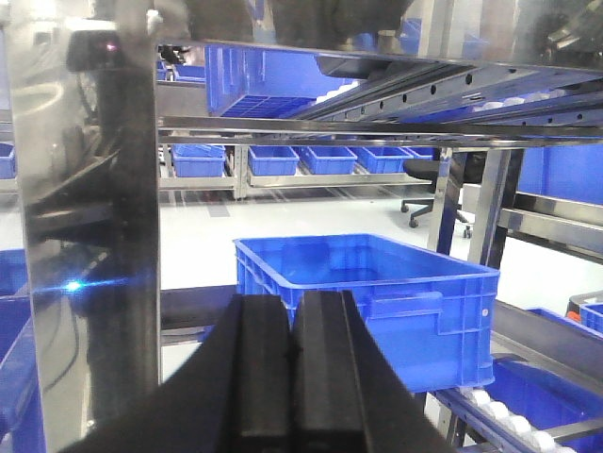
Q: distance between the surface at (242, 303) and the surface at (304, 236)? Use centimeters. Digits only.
87.1

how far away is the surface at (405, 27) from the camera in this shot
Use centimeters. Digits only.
23.8

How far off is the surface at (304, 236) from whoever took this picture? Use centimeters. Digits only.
98.2

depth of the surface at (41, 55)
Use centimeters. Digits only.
17.0

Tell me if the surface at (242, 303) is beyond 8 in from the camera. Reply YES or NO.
NO.

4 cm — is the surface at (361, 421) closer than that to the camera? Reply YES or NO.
NO.

